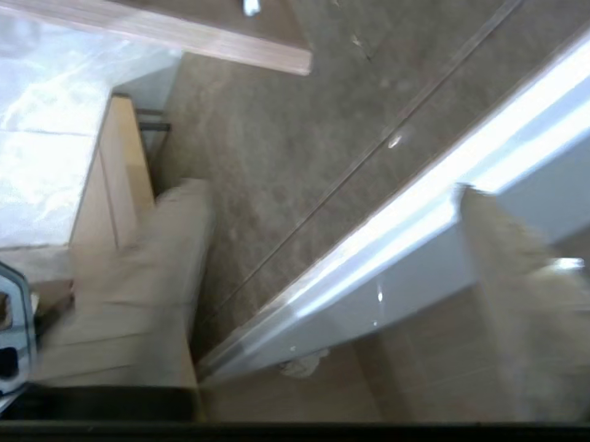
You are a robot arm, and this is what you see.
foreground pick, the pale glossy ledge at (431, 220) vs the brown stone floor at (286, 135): The pale glossy ledge
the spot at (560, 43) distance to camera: 28.3 centimeters
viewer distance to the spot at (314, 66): 50.8 centimeters
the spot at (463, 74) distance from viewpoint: 34.6 centimeters
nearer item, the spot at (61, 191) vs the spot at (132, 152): The spot at (132, 152)
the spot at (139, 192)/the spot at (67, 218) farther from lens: The spot at (67, 218)
